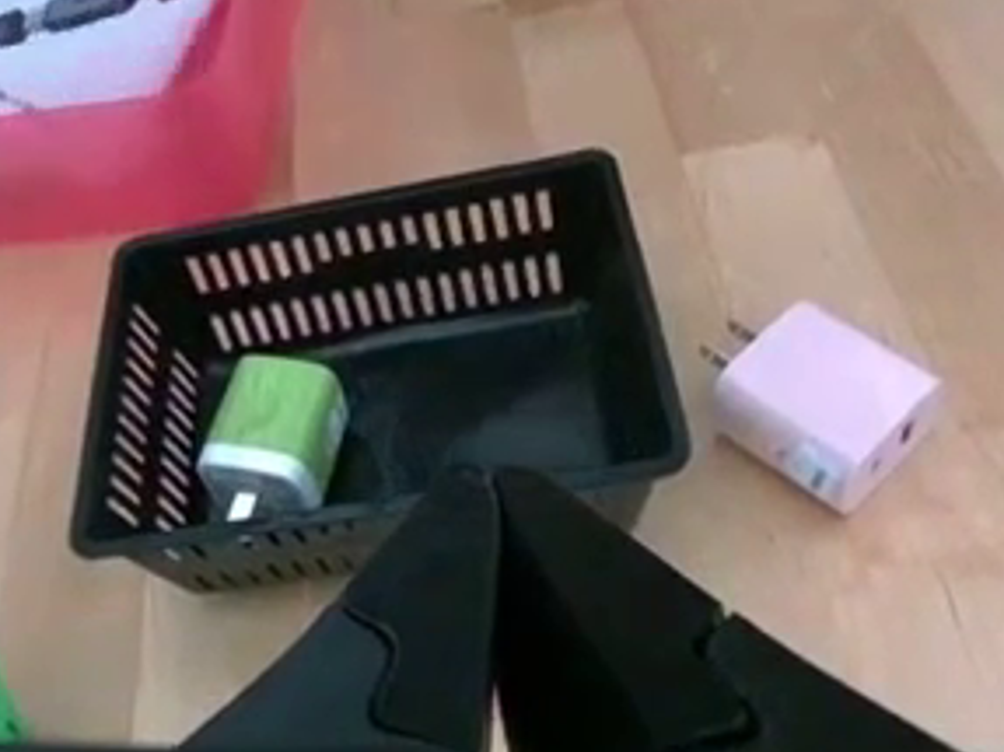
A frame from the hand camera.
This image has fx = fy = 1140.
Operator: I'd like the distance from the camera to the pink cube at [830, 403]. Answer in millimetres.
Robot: about 292 mm
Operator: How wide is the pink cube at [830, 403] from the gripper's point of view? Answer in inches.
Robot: about 2.0 in
